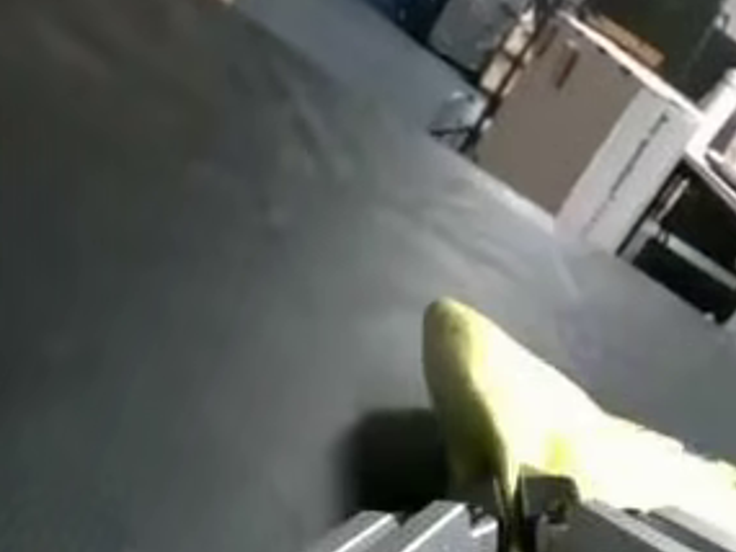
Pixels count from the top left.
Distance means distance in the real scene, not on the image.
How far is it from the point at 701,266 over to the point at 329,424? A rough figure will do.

~402 cm

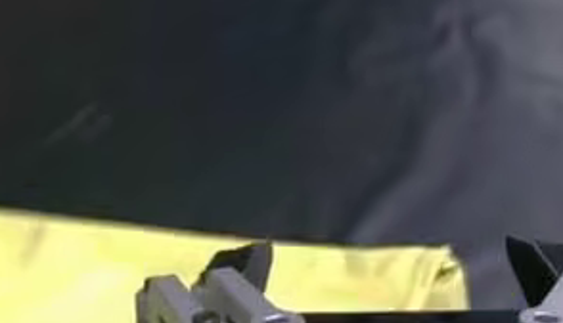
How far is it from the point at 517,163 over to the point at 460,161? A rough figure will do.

~3 cm

